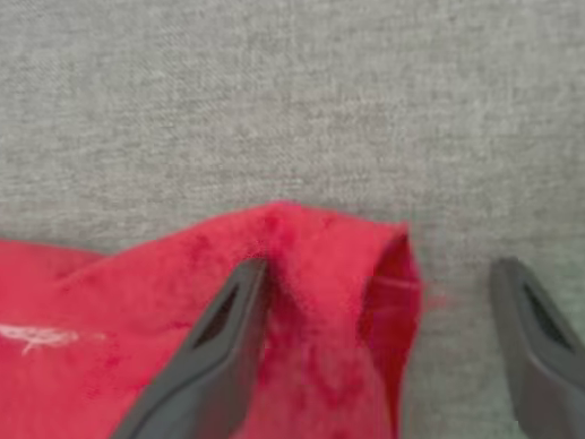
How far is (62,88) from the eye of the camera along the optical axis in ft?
0.44

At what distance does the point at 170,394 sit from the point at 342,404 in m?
0.03

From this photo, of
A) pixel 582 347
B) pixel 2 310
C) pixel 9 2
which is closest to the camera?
pixel 582 347

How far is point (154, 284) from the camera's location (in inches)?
4.44

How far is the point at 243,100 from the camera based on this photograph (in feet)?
0.39

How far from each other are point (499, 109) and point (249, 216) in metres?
0.05

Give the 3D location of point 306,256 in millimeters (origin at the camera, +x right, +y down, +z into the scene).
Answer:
(3, 7, 103)

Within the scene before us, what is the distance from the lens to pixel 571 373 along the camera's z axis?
0.07 metres

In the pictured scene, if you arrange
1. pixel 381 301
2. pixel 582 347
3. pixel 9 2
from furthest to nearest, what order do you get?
pixel 9 2
pixel 381 301
pixel 582 347

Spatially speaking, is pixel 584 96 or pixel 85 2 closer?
pixel 584 96

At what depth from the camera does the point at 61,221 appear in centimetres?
12.9

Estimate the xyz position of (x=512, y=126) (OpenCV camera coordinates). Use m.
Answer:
(0.040, -0.018, 0.099)

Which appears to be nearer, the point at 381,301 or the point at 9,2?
the point at 381,301

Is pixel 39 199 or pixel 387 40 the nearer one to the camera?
pixel 387 40

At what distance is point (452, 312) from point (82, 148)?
0.288ft

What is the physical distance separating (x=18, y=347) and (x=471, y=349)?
0.09 metres

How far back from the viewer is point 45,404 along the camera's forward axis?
11.8 cm

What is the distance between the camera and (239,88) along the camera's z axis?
11.9 centimetres

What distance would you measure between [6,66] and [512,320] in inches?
5.09

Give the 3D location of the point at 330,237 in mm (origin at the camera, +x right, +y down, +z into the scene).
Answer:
(7, 3, 102)

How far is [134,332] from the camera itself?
0.11m

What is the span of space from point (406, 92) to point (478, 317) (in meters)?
0.04

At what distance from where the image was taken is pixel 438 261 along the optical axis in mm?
99
